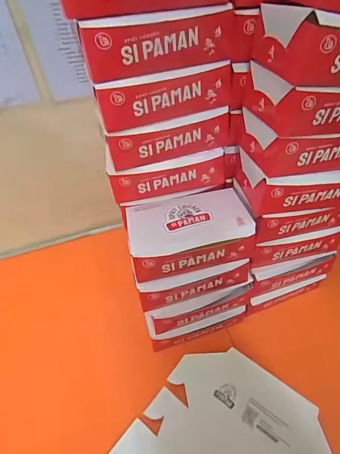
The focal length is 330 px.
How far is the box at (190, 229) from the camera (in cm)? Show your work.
Edges: (128, 247), (254, 220)
Physical size ~ 19.6 cm
Size in pixels = sqrt((254 - 128)**2 + (247 - 220)**2) = 129 px
Depth = focal length * physical size / size in pixels = 330 * 19.6 / 129 = 50.1 cm
